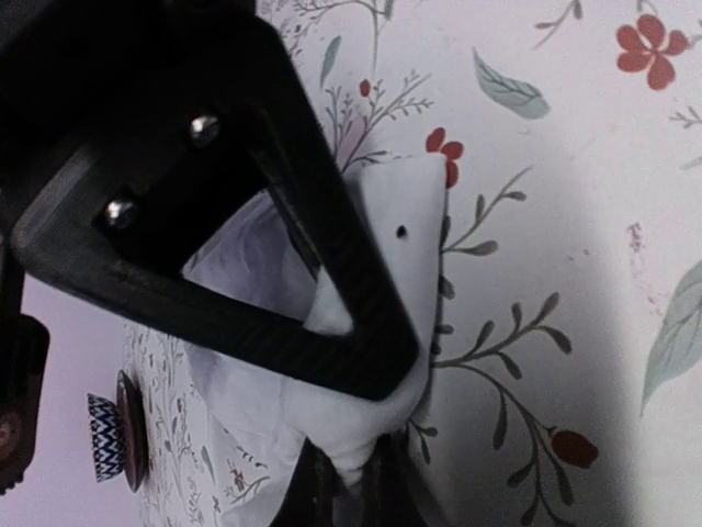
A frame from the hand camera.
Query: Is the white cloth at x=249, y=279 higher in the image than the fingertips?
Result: Yes
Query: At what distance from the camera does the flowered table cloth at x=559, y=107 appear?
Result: Approximately 7.1 cm
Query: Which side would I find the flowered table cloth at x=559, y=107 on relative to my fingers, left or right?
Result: Right
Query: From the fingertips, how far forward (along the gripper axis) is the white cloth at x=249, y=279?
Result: Approximately 5.7 cm
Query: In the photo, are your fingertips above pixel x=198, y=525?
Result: Yes
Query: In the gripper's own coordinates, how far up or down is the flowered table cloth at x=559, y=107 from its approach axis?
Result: Up 8.7 cm
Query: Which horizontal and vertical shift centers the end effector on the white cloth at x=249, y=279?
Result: Left 3.7 cm and up 2.1 cm
